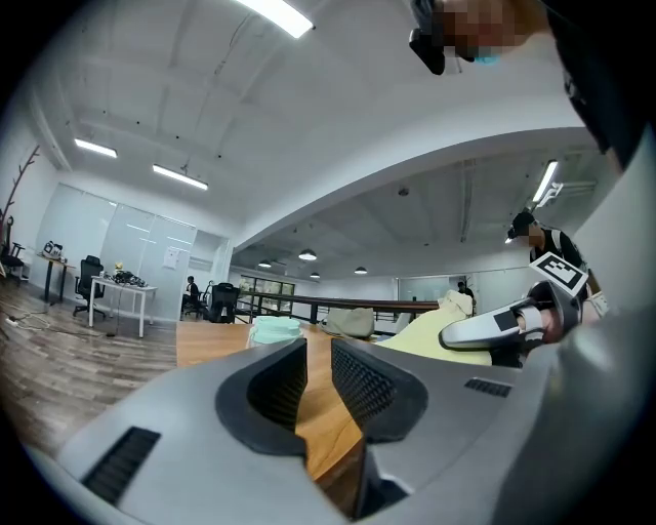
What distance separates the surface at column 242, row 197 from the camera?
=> 3941 millimetres
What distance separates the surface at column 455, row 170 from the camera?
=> 2321 millimetres
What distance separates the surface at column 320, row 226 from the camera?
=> 5221 millimetres
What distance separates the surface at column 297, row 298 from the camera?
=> 1690 millimetres
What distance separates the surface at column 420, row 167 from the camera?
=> 1125 millimetres
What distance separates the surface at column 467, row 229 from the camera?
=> 3874 millimetres
